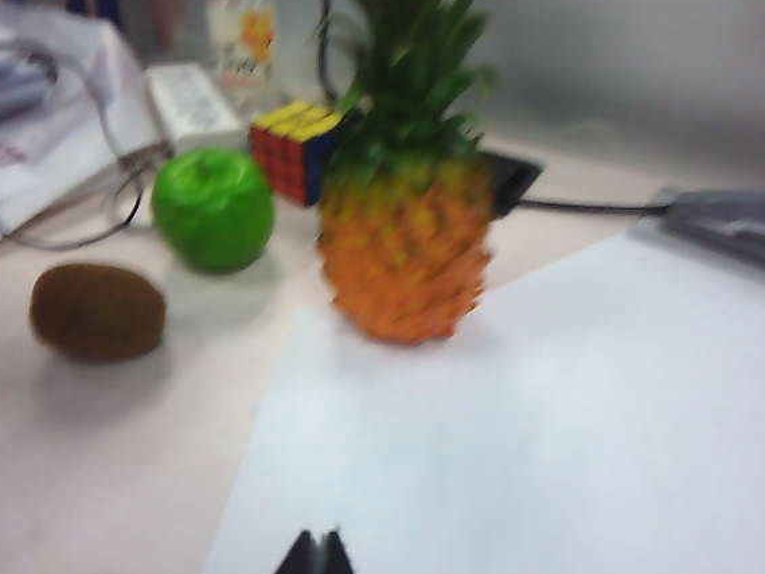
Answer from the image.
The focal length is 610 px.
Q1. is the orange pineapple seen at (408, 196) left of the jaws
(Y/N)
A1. N.

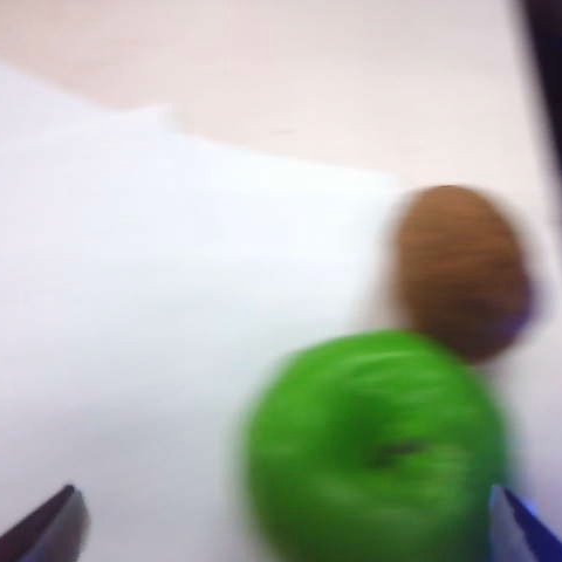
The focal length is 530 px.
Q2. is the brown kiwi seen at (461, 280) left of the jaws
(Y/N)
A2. N.

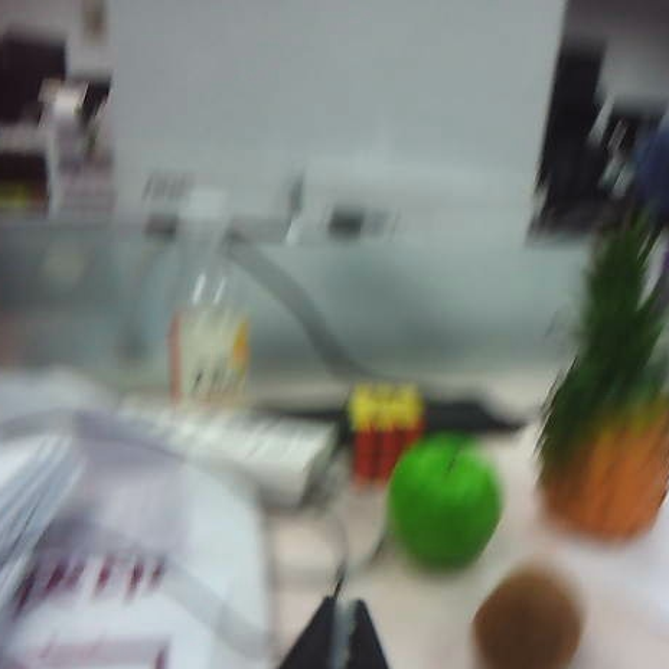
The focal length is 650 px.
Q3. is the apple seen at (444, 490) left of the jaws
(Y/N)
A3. N.

